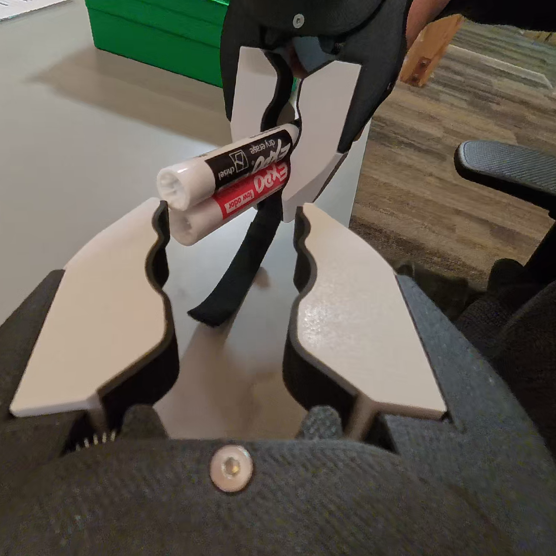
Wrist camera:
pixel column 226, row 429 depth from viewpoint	20.9 centimeters.
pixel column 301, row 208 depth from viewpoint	12.1 centimeters.
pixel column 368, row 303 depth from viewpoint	8.8 centimeters.
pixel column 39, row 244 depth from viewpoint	23.4 centimeters.
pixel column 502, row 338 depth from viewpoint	32.1 centimeters.
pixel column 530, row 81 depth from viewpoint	335.6 centimeters.
